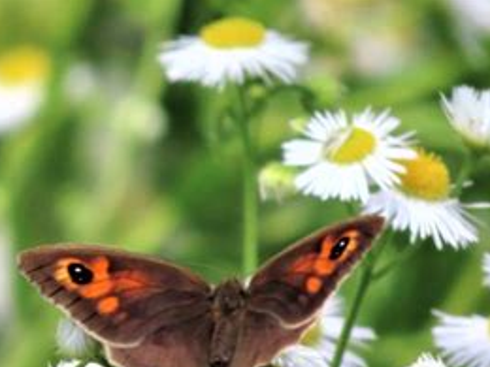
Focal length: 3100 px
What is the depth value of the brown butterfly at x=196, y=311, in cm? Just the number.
35.4
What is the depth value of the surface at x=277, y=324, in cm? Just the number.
34.2
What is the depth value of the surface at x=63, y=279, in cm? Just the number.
34.6
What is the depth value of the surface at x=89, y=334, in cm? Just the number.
34.1
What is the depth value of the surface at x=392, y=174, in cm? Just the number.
38.1
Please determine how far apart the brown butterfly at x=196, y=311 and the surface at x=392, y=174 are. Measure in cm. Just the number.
4.0
